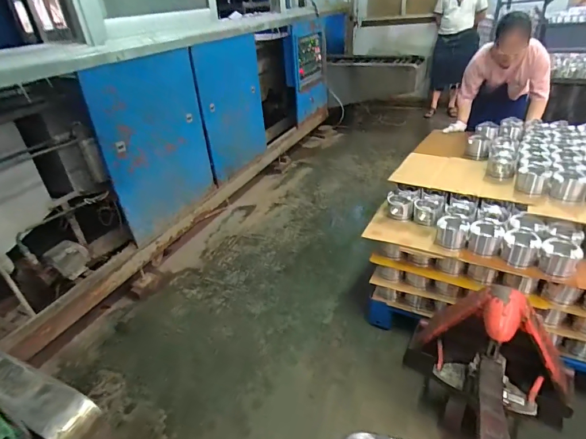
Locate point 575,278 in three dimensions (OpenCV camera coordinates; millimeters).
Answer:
(925, 192, 1183)

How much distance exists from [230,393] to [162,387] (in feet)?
0.98

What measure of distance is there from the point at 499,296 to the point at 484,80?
4.796ft

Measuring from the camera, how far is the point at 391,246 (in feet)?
4.89

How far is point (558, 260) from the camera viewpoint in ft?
3.90

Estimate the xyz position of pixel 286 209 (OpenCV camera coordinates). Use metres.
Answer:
(-0.042, -0.071, 2.550)

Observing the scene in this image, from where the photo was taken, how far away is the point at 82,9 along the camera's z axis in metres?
1.38

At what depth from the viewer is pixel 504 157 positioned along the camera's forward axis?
5.146 ft

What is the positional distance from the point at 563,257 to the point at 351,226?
4.507ft

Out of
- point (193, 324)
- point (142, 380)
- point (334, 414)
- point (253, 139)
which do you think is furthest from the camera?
point (253, 139)

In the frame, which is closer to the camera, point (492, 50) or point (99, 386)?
point (99, 386)

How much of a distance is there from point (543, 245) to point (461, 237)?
0.25 meters

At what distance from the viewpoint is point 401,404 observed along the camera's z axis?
1408 millimetres

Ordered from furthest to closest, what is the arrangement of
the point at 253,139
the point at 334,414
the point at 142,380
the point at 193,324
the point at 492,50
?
the point at 253,139 > the point at 492,50 > the point at 193,324 > the point at 142,380 > the point at 334,414

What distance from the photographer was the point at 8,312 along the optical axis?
61.46 inches

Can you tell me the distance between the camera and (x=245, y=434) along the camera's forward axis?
1.29 metres

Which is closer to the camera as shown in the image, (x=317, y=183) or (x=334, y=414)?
(x=334, y=414)

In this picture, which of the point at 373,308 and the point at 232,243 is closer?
the point at 373,308

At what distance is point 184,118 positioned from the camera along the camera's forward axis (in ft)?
6.42

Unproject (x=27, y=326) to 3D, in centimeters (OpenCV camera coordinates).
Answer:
(-111.1, 44.9, 151.7)

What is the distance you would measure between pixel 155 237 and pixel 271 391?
105.7 centimetres

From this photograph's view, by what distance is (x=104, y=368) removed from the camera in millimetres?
1628

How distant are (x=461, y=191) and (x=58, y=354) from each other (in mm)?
1976
